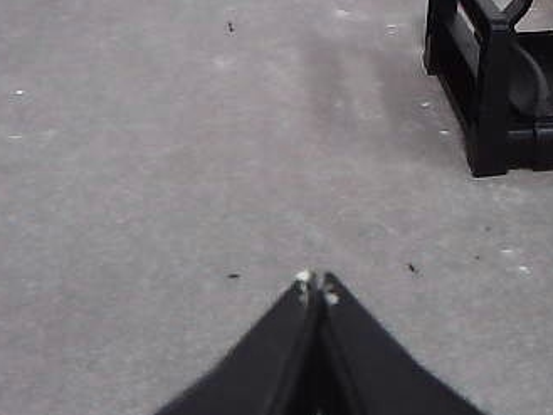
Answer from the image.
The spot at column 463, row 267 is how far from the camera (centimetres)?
about 30.9 cm
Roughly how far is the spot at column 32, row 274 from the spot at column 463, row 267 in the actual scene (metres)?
about 0.174 m
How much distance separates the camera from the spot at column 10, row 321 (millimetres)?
about 298 mm
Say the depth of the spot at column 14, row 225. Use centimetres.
about 34.4 cm
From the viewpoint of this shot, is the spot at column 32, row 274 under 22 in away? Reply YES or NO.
YES
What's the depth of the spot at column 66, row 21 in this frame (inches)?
about 20.7 in
